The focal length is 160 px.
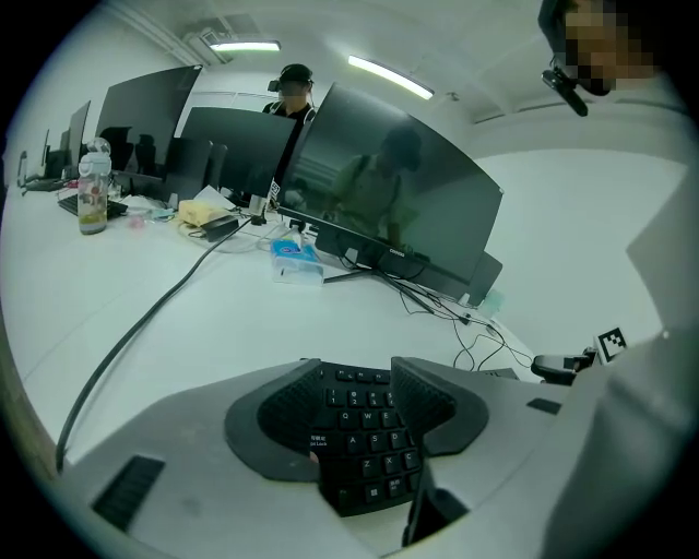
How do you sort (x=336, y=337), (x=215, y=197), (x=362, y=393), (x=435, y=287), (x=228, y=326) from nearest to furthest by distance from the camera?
1. (x=362, y=393)
2. (x=228, y=326)
3. (x=336, y=337)
4. (x=215, y=197)
5. (x=435, y=287)

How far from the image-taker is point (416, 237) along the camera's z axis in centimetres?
40.0

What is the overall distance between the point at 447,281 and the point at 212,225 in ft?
2.514

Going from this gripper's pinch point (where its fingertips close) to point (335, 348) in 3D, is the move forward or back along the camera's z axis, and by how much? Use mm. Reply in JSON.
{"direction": "forward", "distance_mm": 97}

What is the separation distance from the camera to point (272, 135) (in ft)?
1.662

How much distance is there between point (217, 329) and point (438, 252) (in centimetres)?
49.6

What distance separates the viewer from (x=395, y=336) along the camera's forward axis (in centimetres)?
27.8

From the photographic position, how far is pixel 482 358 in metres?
0.306

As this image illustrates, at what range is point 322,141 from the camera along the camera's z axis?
0.293 meters

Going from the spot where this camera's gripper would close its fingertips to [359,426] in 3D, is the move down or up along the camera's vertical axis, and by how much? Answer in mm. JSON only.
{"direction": "down", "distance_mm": 61}

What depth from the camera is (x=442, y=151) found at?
1.101ft

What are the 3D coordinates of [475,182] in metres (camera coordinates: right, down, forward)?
(0.364, -0.278, 0.376)

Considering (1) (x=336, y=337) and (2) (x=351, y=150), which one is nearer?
(1) (x=336, y=337)

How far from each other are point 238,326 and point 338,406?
0.145 metres

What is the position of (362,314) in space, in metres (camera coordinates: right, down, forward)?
(0.020, 0.070, 0.300)

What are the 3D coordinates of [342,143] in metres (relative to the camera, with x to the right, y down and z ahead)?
(-0.020, -0.292, 0.301)

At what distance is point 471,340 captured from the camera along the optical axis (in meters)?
0.372

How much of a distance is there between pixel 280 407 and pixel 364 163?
0.413 meters

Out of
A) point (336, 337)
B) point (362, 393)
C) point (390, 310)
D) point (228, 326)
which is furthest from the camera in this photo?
point (390, 310)

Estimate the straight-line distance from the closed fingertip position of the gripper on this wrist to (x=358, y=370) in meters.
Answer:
0.049

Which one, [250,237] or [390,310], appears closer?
[390,310]

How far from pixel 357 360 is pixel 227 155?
861mm

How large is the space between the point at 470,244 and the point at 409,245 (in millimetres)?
219

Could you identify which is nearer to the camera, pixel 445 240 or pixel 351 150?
pixel 351 150

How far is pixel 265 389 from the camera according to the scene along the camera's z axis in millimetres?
53

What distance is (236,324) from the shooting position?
0.563 ft

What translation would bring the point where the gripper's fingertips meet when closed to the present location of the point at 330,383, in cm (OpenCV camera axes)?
(-2.6, 3.8, 1.5)
